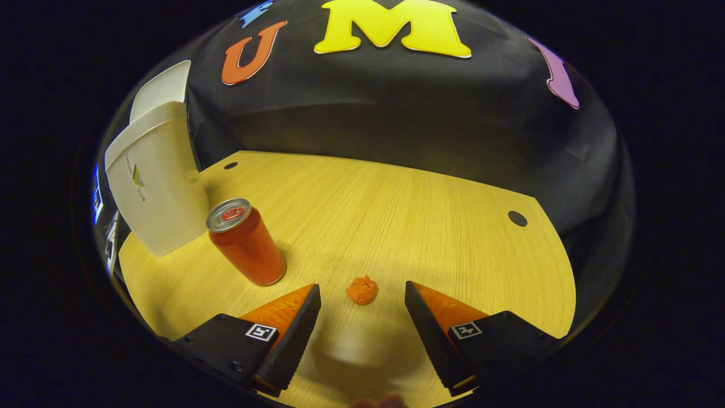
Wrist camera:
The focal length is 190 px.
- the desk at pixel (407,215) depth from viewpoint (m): 0.313
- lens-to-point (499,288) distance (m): 0.184
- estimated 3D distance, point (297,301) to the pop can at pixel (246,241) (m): 0.077
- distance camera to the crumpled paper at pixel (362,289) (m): 0.178
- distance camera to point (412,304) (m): 0.127
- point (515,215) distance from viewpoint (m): 0.318
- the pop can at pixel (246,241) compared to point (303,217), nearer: pop can at pixel (246,241)
